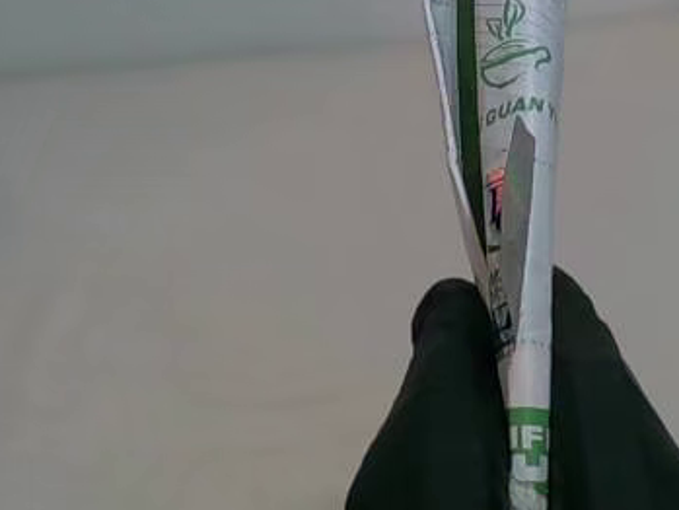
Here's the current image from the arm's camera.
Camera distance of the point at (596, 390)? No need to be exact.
Approx. 7 centimetres.
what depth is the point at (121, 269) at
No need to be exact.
Approx. 52 centimetres.
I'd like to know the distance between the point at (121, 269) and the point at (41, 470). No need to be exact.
Approx. 16 centimetres.
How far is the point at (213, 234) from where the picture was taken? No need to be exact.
Approx. 55 centimetres.
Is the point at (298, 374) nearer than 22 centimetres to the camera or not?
No.
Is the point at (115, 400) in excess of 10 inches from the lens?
Yes.
